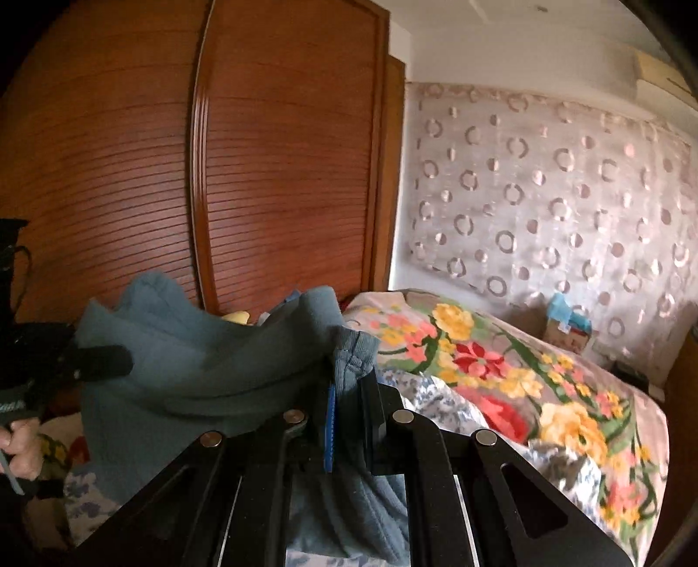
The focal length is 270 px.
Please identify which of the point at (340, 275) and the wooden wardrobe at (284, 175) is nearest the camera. The wooden wardrobe at (284, 175)
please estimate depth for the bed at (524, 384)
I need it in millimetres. 718 mm
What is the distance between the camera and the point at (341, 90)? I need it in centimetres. 77.1 cm
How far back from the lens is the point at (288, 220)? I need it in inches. 33.9 in
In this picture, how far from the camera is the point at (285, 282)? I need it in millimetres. 950 mm
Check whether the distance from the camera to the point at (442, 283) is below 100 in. Yes
